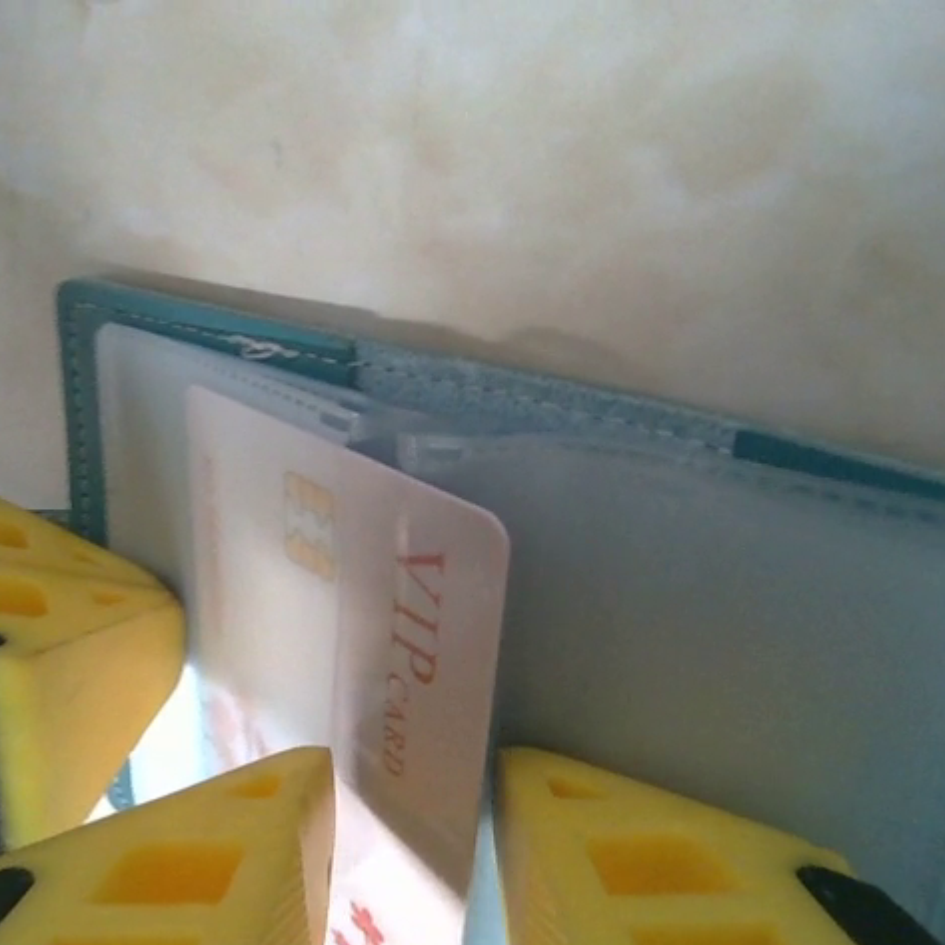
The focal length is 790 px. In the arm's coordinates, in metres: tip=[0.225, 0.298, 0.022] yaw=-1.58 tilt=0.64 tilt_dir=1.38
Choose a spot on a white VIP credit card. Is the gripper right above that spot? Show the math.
White VIP credit card: at (350, 580)
Going straight down, the gripper lands at: (415, 785)
Gap right in the image ~ -0.011 m
Gap up in the image ~ 0.023 m
Image right, in the arm's axes = (cos(yaw), sin(yaw)) = (cos(-1.58), sin(-1.58)) = (-0.009, -1.000)
Image up, in the arm's axes = (-sin(yaw), cos(yaw)) = (1.000, -0.009)
Move = gap right * image right + gap up * image up = -0.011 * (-0.009, -1.000) + 0.023 * (1.000, -0.009) = (0.023, 0.011) m
Goal = tip + move = (0.225, 0.298) + (0.023, 0.011) = (0.248, 0.309) m
Length of the move = sqrt(0.023**2 + 0.011**2) = 0.025 m
Lined up (within 0.02 m)? 0.025 >= 0.02, so no
